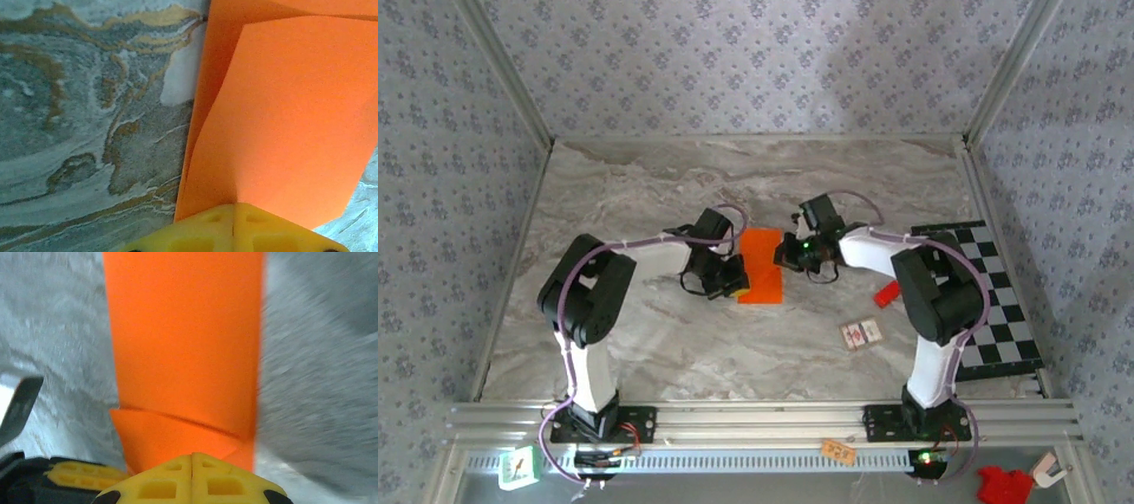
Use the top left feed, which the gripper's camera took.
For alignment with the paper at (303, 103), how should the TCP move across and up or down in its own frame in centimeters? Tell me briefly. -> You'd go 2.1 centimeters right and 3.7 centimeters up.
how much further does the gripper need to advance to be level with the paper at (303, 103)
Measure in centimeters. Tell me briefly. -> That'd be 1.0 centimeters.
